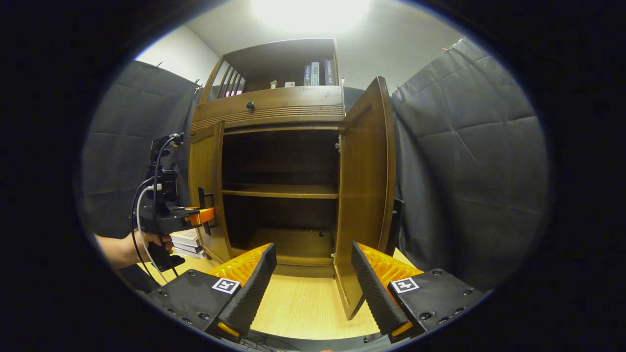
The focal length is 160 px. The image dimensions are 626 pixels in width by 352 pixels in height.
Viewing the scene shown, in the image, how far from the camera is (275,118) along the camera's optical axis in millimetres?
434

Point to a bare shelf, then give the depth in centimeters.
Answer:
(279,190), 51.0 centimeters

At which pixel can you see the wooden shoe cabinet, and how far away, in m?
(274, 110), 0.435 m

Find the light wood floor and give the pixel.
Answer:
(303, 308)

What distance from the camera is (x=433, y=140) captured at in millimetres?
732

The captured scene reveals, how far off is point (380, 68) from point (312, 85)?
1.461 meters

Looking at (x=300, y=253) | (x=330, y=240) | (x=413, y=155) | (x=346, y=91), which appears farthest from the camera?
(x=346, y=91)

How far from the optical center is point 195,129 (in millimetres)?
441

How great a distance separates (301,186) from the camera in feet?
2.093

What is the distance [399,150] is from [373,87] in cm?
113.4

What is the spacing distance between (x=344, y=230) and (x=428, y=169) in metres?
0.786

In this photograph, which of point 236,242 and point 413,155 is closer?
point 236,242

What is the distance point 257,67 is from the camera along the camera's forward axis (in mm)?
668

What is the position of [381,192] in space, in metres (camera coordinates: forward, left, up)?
(0.174, -0.080, -0.018)

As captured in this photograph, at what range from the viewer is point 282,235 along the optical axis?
74.8 centimetres

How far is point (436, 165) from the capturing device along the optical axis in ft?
2.364

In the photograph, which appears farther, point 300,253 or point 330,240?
point 330,240

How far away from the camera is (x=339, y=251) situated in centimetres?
44.2

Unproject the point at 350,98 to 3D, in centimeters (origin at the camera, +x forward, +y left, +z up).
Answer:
(130.7, -35.0, 88.9)
